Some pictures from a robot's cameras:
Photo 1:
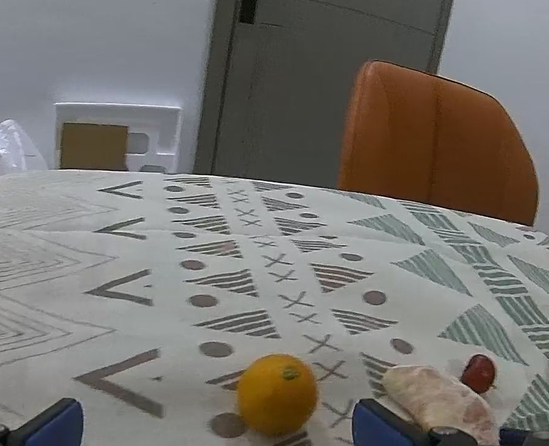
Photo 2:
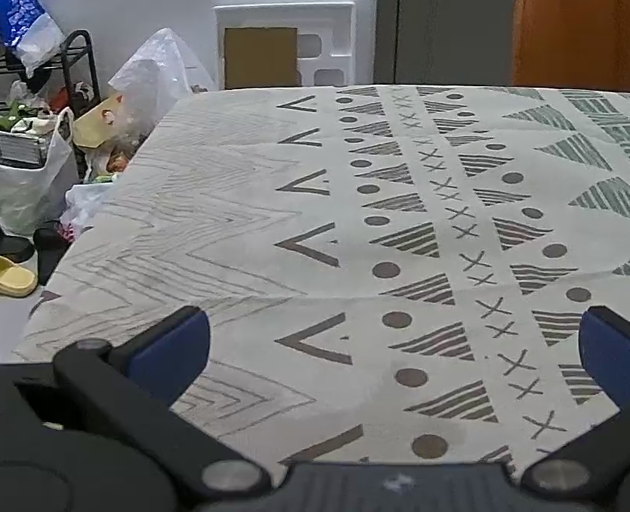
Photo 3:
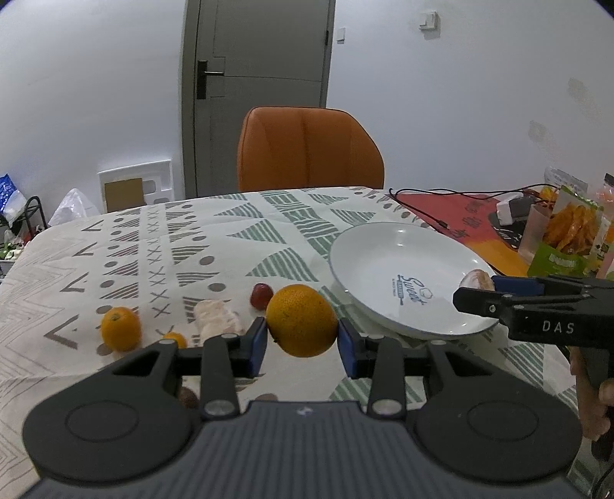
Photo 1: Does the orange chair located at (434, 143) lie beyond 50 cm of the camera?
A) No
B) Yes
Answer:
B
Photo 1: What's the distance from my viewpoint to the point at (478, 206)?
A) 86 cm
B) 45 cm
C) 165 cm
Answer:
A
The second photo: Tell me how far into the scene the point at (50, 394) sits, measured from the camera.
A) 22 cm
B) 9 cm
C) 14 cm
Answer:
B
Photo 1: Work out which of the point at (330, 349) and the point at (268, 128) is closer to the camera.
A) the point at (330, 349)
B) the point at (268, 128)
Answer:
A
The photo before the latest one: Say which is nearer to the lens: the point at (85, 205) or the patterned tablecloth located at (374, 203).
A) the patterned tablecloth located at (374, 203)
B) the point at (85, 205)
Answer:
A
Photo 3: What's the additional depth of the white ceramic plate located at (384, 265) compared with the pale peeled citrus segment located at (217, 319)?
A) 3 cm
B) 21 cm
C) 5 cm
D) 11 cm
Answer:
D
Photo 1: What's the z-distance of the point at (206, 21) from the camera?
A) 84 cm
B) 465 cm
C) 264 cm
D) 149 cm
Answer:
D
